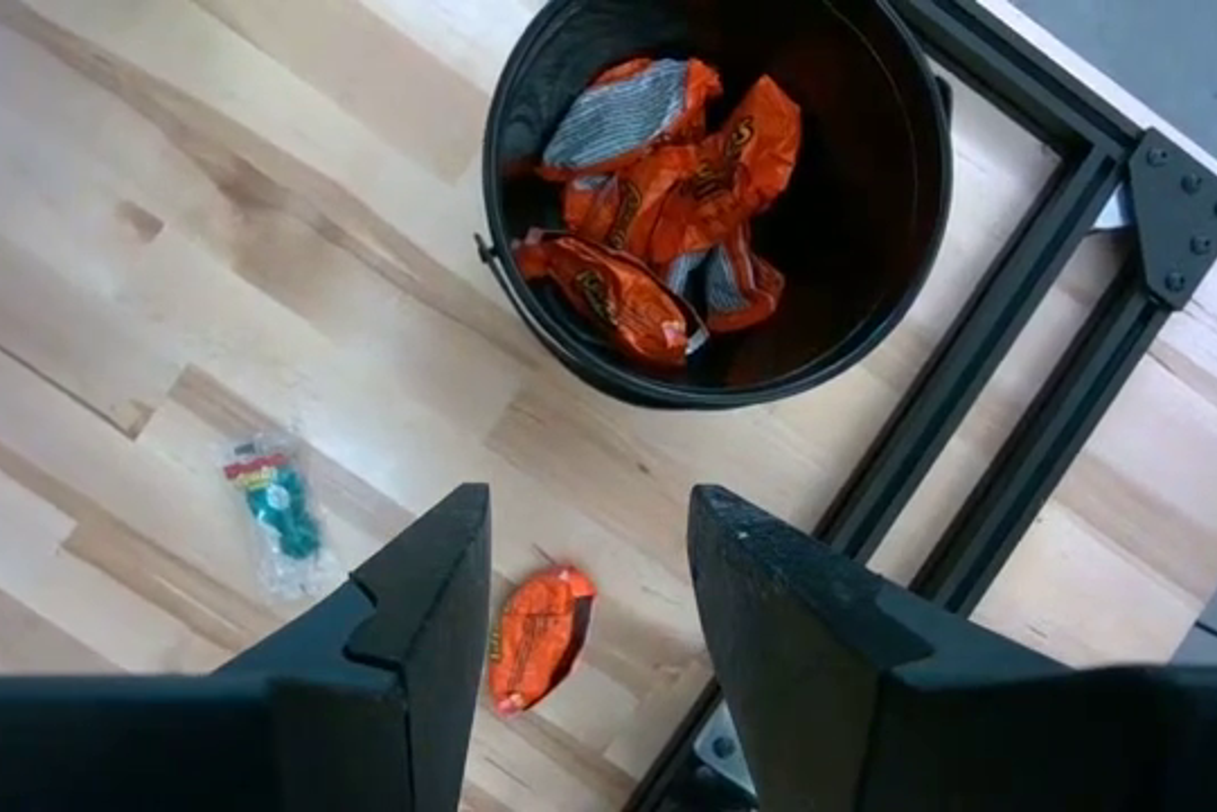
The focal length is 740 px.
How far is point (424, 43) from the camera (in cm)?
33.0
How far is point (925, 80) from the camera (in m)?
0.23
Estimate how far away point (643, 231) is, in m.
0.30
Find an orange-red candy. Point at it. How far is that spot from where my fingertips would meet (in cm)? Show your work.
Where the fingertips would meet: at (609, 527), depth ≈ 10.9 cm
Orange-red candy: at (539, 630), depth ≈ 32.4 cm
Forward = object depth - fingertip depth = 32.4 - 10.9 = 21.5 cm
Right of the fingertips ≈ -1.0 cm
Down from the fingertips ≈ 8.2 cm
Straight-line distance = √(forward² + right² + down²) = √(21.5² + (-1.0)² + 8.2²) = 23.0 cm
